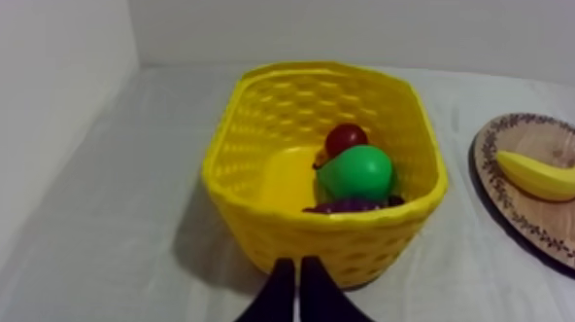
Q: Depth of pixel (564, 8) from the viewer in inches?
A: 20.5
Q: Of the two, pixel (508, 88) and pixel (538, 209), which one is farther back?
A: pixel (508, 88)
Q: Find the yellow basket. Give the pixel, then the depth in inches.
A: (351, 243), 9.6 in
